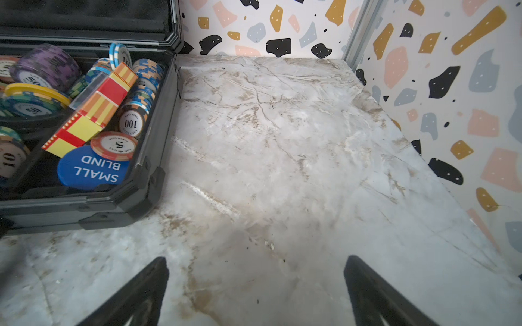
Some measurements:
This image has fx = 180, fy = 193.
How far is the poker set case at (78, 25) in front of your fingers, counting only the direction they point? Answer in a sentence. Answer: The poker set case at (78, 25) lies ahead of the gripper tips, along the gripper axis, by 21.5 centimetres.
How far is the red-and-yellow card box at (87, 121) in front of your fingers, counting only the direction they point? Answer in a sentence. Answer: The red-and-yellow card box at (87, 121) lies ahead of the gripper tips, along the gripper axis, by 8.7 centimetres.
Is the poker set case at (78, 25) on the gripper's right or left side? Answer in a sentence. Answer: To grasp the poker set case at (78, 25), the jaws have to slide left.
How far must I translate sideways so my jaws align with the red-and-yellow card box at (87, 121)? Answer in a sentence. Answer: The left/right displacement of the red-and-yellow card box at (87, 121) relative to the tool tip is 14.3 centimetres left.
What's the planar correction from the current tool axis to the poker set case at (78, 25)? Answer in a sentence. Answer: To line the gripper up with the poker set case at (78, 25) in its own frame, it should move 22.9 centimetres left and 12.9 centimetres up.
